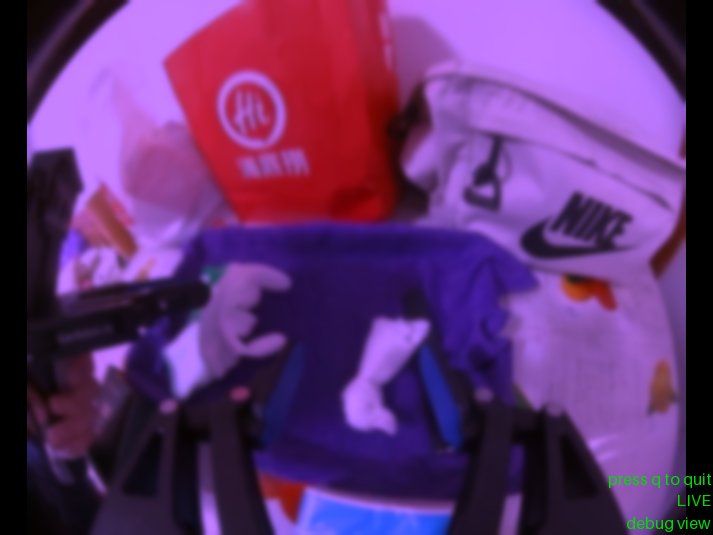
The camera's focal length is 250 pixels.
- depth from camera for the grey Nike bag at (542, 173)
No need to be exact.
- Around 0.15 m.
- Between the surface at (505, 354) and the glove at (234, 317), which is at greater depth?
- The glove at (234, 317).
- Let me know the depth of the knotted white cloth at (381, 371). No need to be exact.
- Around 0.17 m.
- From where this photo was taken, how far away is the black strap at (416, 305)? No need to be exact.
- Around 0.20 m.
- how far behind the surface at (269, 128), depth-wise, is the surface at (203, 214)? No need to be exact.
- Around 0.11 m.
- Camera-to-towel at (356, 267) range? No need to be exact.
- Around 0.24 m.
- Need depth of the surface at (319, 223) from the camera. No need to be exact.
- Around 0.24 m.
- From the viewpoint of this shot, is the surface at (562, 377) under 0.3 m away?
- Yes.
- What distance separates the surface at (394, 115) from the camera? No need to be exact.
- Around 0.23 m.
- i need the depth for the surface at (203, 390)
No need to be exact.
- Around 0.18 m.
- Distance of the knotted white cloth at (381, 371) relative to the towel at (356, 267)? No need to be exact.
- Around 0.11 m.
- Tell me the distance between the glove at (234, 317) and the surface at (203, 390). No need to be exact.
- Around 0.08 m.
